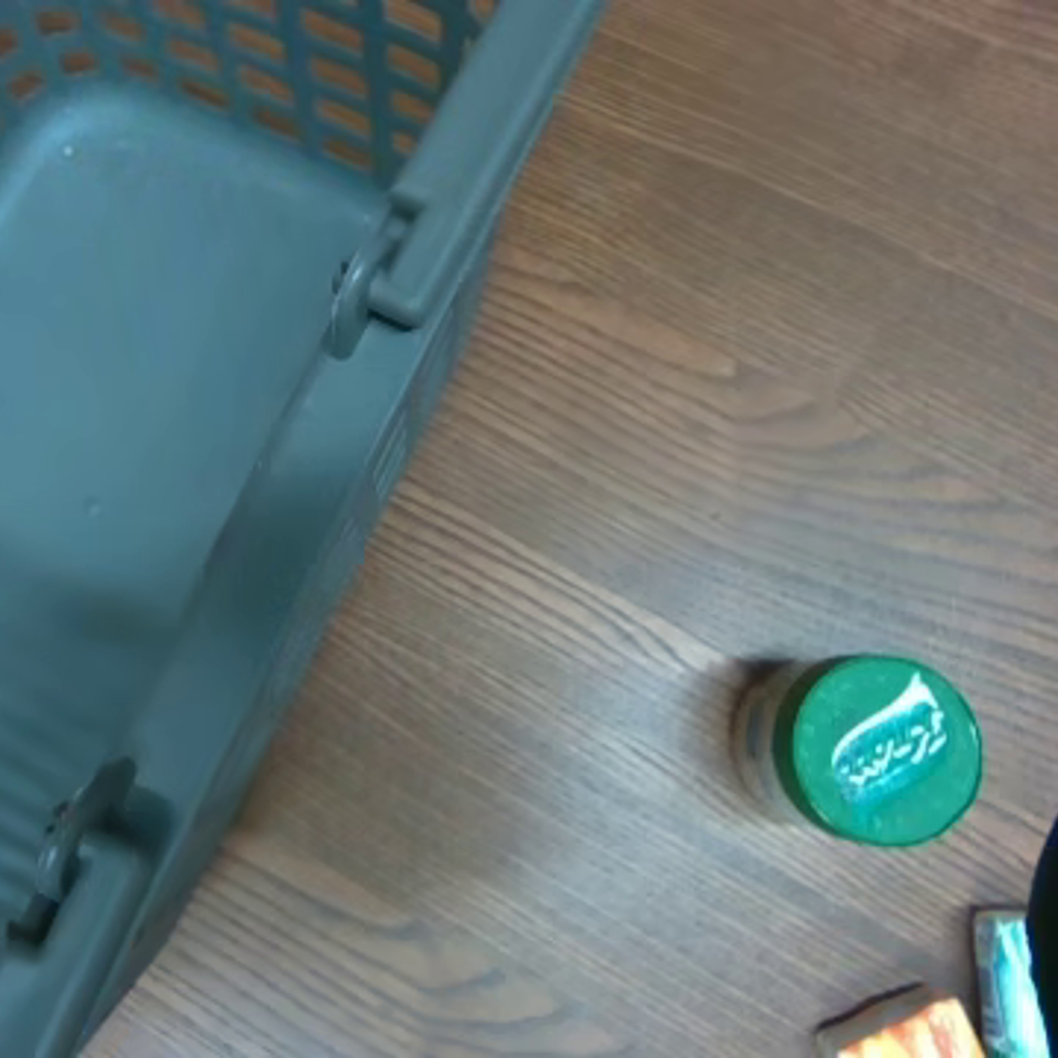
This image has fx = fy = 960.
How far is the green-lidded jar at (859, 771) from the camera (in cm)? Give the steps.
Actual span ≈ 6.2 cm
Edge pixels: (859, 656), (859, 841)
Apparent span = 841 − 656 = 185 px
Depth = focal length × actual span ÷ apparent span = 960 × 6.2 ÷ 185 = 32.2 cm
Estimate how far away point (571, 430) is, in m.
0.435
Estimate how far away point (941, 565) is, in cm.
42.0
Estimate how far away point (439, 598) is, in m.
0.423
